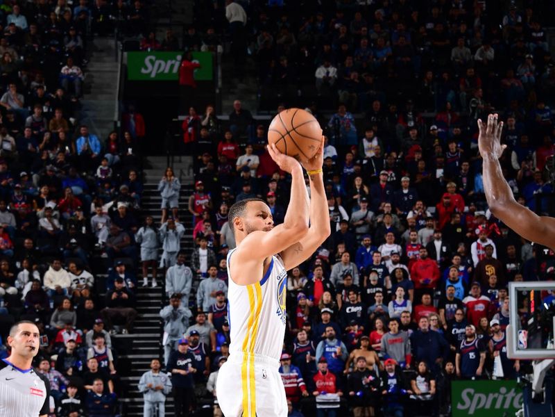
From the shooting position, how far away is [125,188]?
20516 mm

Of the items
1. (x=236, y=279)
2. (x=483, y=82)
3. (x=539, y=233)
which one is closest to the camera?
(x=539, y=233)

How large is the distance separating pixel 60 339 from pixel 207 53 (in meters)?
11.1

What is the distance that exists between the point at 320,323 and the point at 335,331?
1.24 ft

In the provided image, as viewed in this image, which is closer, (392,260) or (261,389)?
(261,389)

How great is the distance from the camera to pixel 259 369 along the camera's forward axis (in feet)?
19.5

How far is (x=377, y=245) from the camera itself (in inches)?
743

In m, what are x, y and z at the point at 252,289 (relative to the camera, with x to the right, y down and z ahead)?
(-0.17, 0.56, 6.00)

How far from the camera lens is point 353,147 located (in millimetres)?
21375

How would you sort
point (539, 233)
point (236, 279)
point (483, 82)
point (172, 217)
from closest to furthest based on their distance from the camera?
point (539, 233), point (236, 279), point (172, 217), point (483, 82)

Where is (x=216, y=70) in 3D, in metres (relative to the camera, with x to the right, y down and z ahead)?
(-1.78, -4.04, 25.61)

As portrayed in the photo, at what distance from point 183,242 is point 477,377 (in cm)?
804

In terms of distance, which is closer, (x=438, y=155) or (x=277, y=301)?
(x=277, y=301)

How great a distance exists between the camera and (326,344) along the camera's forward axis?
53.8 ft

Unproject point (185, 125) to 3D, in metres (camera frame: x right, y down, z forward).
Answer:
(-2.38, -2.15, 22.62)

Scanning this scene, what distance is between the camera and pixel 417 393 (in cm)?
1564

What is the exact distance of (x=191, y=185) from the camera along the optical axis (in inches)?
887

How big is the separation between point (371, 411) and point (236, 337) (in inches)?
397

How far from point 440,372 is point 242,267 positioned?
10.9 metres

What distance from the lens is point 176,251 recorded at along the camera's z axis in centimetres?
1939

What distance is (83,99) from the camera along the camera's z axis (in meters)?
25.6

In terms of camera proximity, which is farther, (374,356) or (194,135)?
(194,135)

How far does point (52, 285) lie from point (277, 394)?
13.2 metres
